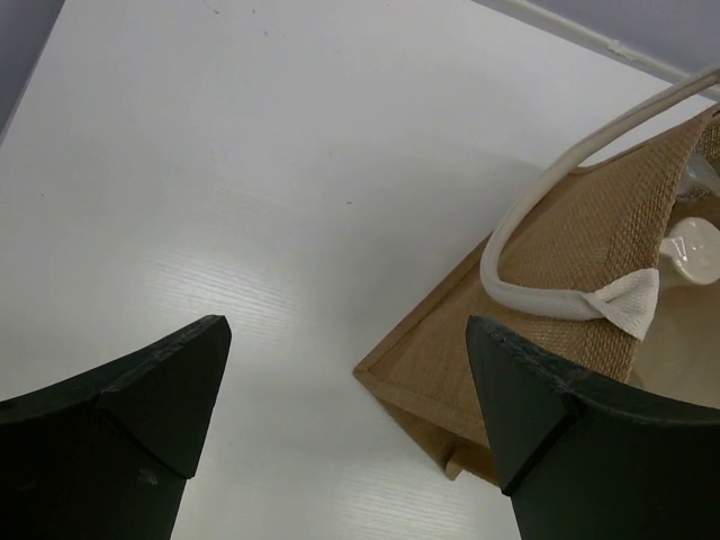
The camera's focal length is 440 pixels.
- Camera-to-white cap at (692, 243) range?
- 29.6 cm
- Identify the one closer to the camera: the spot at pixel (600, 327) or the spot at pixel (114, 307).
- the spot at pixel (600, 327)
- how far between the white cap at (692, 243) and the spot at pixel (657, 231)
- 12.3 cm
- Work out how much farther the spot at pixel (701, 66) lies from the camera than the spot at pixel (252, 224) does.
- 14.8 cm
